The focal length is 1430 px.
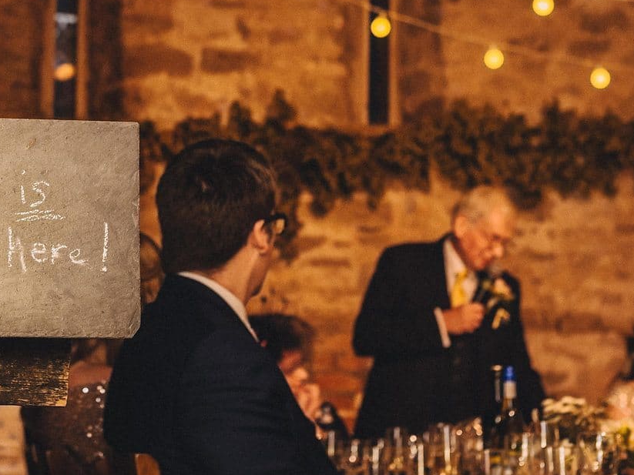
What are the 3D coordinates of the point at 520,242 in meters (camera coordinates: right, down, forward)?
(0.99, 0.02, 6.99)

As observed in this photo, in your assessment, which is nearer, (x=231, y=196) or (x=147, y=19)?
(x=231, y=196)

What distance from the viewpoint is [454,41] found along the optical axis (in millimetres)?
7042

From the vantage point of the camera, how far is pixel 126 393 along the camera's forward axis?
273 centimetres

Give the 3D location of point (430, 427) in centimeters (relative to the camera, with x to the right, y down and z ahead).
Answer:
(28, 47, 354)

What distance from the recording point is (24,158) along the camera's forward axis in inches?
83.6

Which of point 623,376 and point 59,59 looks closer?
point 623,376

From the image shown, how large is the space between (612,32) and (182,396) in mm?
5250

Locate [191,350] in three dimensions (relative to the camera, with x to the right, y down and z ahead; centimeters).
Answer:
(-22, 20, 254)

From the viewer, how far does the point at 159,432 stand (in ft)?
8.55

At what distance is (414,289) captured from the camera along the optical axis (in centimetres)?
519

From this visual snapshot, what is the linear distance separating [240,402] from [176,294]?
0.34 metres

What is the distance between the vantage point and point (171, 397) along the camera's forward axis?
8.44ft

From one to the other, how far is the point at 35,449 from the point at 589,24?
15.2 ft

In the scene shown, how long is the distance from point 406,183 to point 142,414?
4288 mm

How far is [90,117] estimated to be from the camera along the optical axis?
6.63 metres

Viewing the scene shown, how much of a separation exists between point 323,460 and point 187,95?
4124 millimetres

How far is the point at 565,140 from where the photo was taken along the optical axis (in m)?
6.99

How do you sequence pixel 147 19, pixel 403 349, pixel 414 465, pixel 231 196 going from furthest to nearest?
pixel 147 19, pixel 403 349, pixel 414 465, pixel 231 196

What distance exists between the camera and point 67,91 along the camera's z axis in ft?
21.9

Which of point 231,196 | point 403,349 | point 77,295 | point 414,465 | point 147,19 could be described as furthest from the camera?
point 147,19

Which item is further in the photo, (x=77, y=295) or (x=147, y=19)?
(x=147, y=19)

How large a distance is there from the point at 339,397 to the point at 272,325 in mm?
2165
